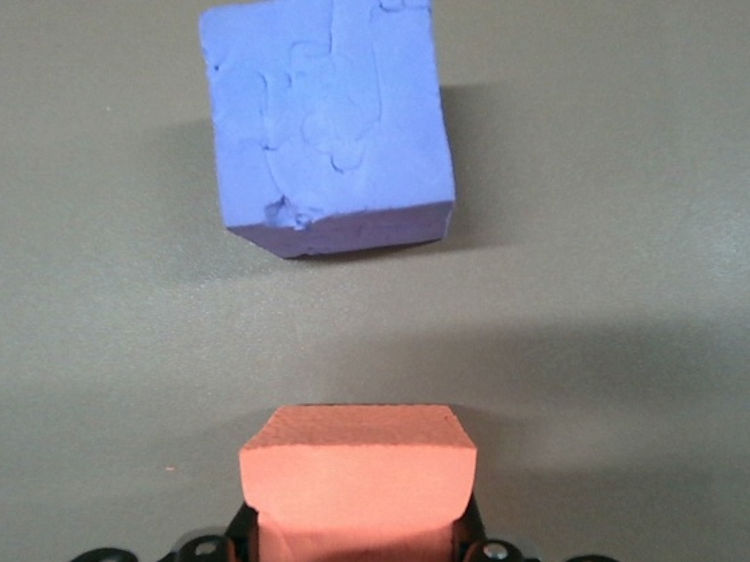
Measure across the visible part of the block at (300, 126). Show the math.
Actual size: about 5.8 cm
Opposite edges: (215, 137), (439, 110)
Size in pixels = sqrt((439 - 215)^2 + (137 - 110)^2) = 226 px
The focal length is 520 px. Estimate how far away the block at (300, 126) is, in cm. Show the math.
Depth = focal length * actual size / size in pixels = 520 * 5.8 / 226 = 13.3 cm
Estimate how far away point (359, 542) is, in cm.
12.6
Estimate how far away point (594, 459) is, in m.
0.189
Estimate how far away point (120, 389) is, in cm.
19.6
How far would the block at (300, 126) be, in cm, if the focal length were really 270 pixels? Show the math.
Depth = focal length * actual size / size in pixels = 270 * 5.8 / 226 = 6.9 cm
